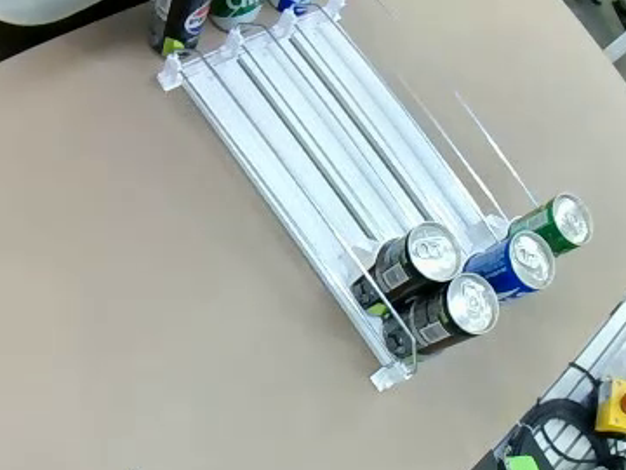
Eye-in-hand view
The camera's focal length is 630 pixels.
**Guess how far the surface at (452, 436) is from the lens. (Unit: cm) Digits only.**
59.6

**I need to know: is the surface at (452, 72) nearer the camera than the surface at (33, 298) is?**
no

**Distance of the surface at (442, 39) from the lens? (Unit: cm) Digits only.**
79.6

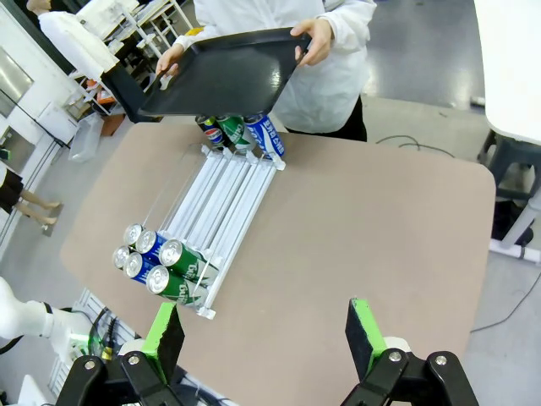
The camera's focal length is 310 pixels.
**Guess how far the surface at (295, 305) is from the lens. (Unit: cm) Digits only.**
54.4

**I need to know: is the surface at (489, 138) nearer the camera than the surface at (61, 284) is?**
yes

**Distance of the surface at (483, 359) from the lens? (Unit: cm) Digits only.**
101.2

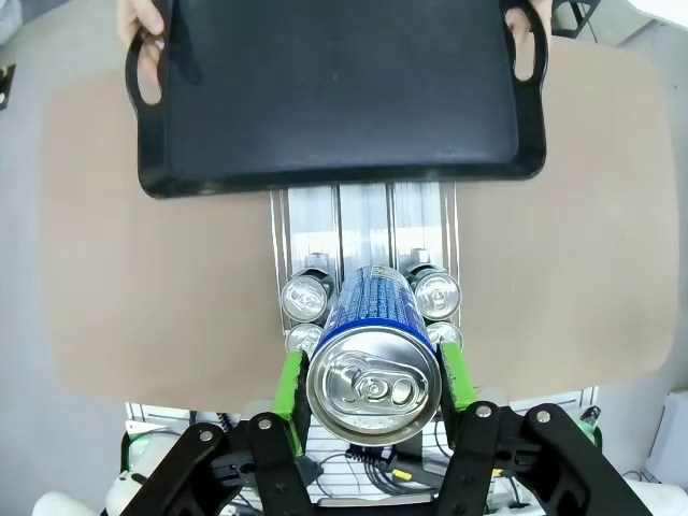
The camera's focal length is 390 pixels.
**Guess how far the surface at (77, 328) is from the lens. (Unit: cm) Digits only.**
59.2

**I need to know: is the surface at (68, 405) nearer the camera than the surface at (378, 91) is?**
no

**Distance of the surface at (29, 359) from the lens? (Unit: cm) Digits only.**
155.3

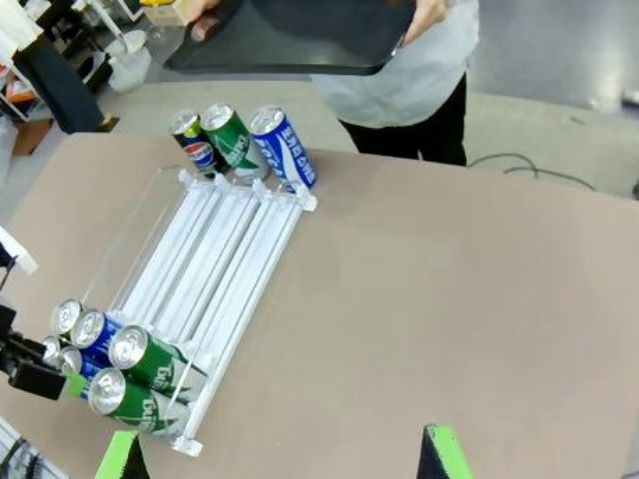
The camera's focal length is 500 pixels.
**Guess how far the surface at (71, 224) is from the lens. (Unit: cm) Digits only.**
89.2

**I need to know: is the surface at (169, 28) nearer the camera than the surface at (71, 121) is?**
no

**Distance of the surface at (48, 446) from the lens? (Unit: cm) Digits only.**
64.6

